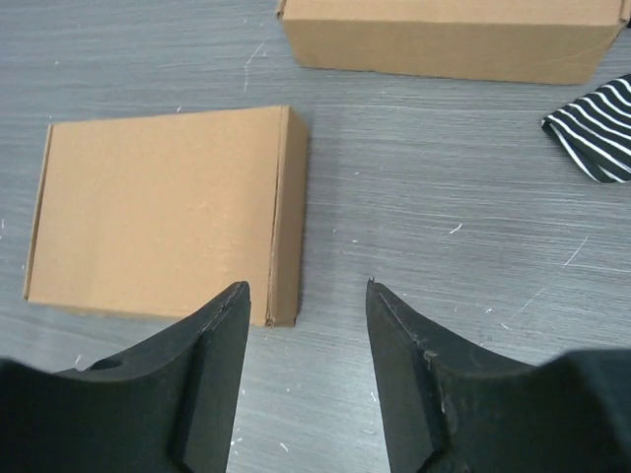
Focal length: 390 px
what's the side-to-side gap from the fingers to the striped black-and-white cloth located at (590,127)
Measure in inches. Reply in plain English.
Just about 8.8 in right.
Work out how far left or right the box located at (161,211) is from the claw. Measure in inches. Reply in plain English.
5.1 in left.
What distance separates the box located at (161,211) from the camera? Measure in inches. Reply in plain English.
The box located at (161,211) sits about 13.5 in away.
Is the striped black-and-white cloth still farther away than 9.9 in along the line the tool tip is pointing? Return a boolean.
False
